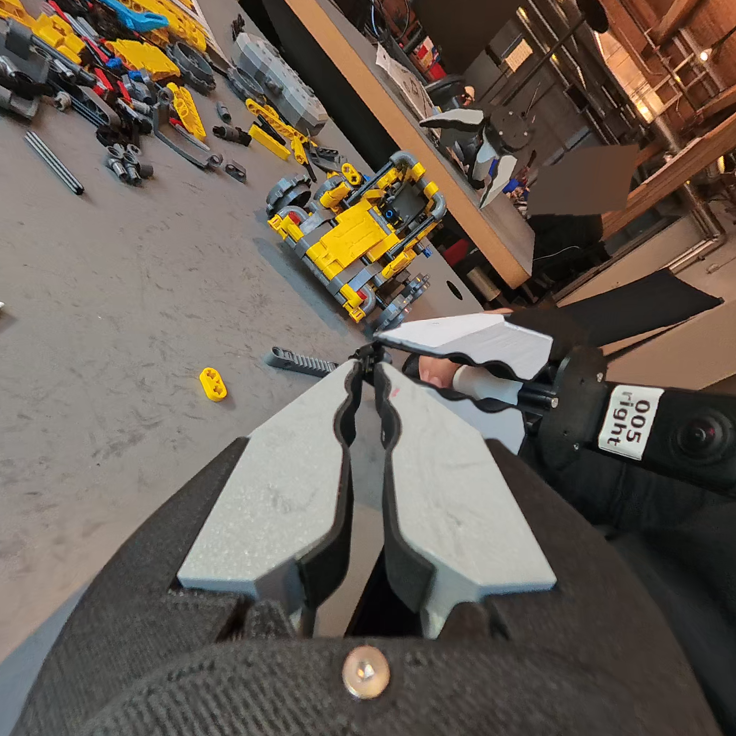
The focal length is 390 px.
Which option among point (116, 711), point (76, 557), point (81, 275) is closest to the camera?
point (116, 711)

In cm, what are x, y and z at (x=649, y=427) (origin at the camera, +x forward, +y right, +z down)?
(20.1, 14.8, 3.3)

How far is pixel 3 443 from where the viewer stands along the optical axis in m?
0.11

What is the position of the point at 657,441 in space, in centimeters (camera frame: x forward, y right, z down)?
(19.4, 14.8, 3.9)

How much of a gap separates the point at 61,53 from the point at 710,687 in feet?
1.49

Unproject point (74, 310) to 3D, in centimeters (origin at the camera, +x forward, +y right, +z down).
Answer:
(15.0, -11.1, -2.0)

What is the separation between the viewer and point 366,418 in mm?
241

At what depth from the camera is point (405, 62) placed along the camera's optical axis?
0.94 meters

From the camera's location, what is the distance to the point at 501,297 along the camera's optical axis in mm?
1068

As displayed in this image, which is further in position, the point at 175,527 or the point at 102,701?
the point at 175,527

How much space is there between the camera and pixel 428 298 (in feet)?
1.52

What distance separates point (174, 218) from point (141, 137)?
6.6 cm

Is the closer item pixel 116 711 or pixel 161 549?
pixel 116 711

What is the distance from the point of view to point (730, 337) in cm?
459.7

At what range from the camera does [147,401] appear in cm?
14.8

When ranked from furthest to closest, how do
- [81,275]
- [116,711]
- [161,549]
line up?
[81,275], [161,549], [116,711]

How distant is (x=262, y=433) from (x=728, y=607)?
267mm

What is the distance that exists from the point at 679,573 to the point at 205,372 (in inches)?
11.63

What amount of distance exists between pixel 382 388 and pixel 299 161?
372 millimetres

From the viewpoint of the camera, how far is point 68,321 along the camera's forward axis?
0.479 ft

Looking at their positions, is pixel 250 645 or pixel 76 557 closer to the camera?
pixel 250 645

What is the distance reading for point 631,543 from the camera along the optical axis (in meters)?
0.26

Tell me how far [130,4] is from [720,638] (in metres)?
0.55
